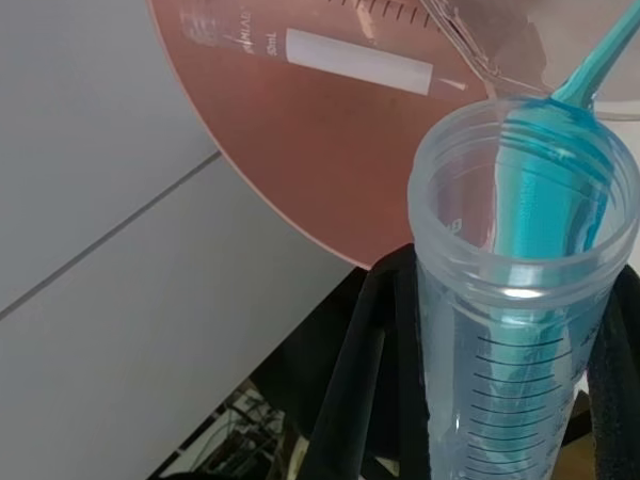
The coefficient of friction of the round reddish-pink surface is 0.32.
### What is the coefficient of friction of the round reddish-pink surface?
The coefficient of friction of the round reddish-pink surface is 0.32.

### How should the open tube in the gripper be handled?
Gently, keeping it upright without squeezing.

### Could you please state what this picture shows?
The picture shows a black gripper around an open, clear graduated tube with a turquoise object in it, near a round reddish-pink surface on which another tube lies.

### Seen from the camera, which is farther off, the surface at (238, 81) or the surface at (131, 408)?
The surface at (131, 408) is the farther one.

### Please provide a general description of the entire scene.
A clear plastic tube with graduation marks stands between black gripper fingers, with a bright turquoise object extending into its open mouth. Behind it, another clear tube with a white label area lies on a round, reddish-pink surface. A pale grey surface with a dark seam fills the left side, and some dark, cluttered items are visible near the bottom.

